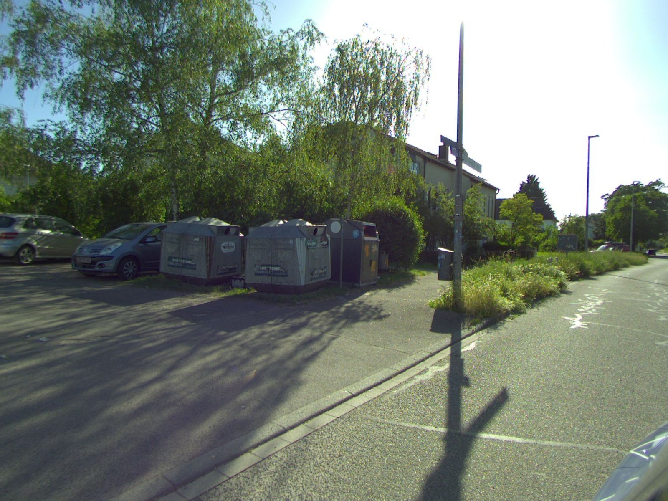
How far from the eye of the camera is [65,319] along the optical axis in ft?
18.8

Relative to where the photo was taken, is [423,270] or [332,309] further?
[423,270]

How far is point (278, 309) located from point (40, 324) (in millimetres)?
3600

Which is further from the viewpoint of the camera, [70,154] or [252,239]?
[70,154]

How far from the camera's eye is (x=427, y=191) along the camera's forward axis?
100ft

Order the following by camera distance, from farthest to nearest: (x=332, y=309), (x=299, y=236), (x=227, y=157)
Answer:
(x=227, y=157), (x=299, y=236), (x=332, y=309)

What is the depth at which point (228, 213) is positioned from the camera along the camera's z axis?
14.2 meters

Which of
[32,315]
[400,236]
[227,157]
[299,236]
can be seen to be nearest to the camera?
[32,315]

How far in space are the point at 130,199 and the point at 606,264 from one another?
26.9 meters

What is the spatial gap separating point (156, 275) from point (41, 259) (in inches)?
315

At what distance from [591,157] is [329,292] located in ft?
87.6

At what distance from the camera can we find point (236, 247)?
10396 millimetres

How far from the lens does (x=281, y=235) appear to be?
8.72 metres

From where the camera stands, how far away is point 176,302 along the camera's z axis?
7.40 metres

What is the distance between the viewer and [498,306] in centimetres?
842

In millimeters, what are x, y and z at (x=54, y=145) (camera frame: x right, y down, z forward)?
(-10047, -3607, 14279)

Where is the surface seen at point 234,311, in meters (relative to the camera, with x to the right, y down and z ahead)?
(-1.71, 1.00, 7.03)

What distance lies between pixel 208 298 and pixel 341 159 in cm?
655

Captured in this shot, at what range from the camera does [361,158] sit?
1357cm

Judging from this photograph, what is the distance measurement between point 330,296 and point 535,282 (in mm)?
6291

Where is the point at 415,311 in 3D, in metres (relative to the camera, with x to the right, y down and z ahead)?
(1.56, 1.13, 8.13)

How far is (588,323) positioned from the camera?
809 centimetres
